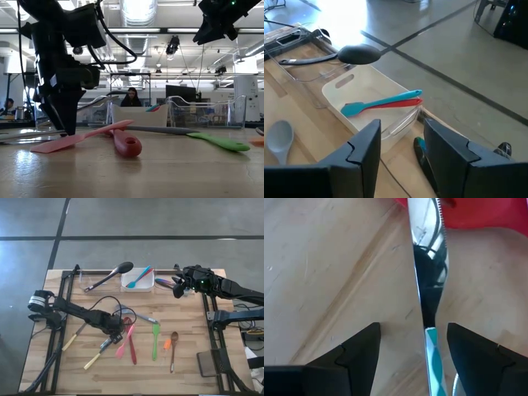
Measured from the fingertips, the red spoon at (398, 103) is 280 mm away.
